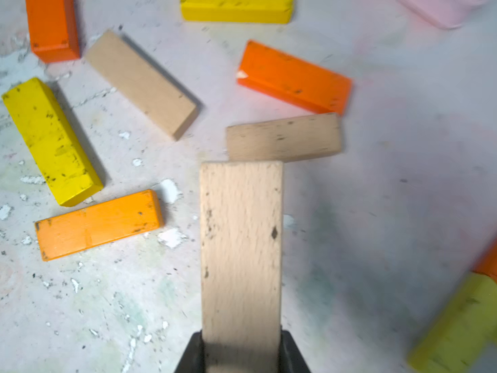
**Determine the length of the orange block @ [272, 72].
A. 0.089m
B. 0.057m**
A. 0.089m

**Longest visible extent of the yellow block @ [73, 181]?
A. 0.093m
B. 0.060m**
A. 0.093m

**What's the range from the camera to the yellow block @ [73, 181]?
A. 0.118m
B. 0.347m
C. 0.169m
D. 0.242m**
C. 0.169m

**How far is the orange block @ [272, 72] from me, looking through this camera?
A. 0.382m
B. 0.087m
C. 0.182m**
C. 0.182m

